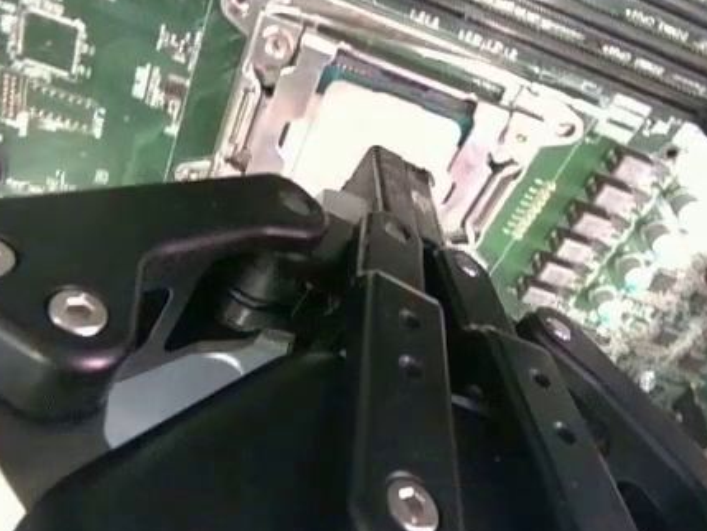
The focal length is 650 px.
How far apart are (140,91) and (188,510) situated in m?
0.146

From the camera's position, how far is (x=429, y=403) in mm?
79

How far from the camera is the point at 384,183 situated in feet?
0.463

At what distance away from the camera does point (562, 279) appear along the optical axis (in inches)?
8.29

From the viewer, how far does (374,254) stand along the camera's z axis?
0.359 feet

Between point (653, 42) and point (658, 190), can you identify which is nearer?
point (653, 42)

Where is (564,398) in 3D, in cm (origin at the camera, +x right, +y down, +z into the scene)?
(3.0, 1.9, 9.4)

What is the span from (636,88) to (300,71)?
0.293 ft

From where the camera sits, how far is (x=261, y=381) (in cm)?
8.0

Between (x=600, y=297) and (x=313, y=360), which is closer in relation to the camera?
(x=313, y=360)

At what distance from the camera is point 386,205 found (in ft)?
0.443

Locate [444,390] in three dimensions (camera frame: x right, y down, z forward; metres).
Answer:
(0.011, 0.015, 0.083)

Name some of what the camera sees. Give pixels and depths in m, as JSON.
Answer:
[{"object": "cpu", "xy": [371, 124], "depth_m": 0.176}]

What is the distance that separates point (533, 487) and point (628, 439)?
0.031 metres

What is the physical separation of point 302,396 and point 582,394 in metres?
0.052

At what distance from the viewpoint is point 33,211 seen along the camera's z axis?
7.9cm

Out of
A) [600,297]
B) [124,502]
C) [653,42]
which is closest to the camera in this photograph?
[124,502]

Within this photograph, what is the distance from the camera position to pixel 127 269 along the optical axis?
0.258 ft
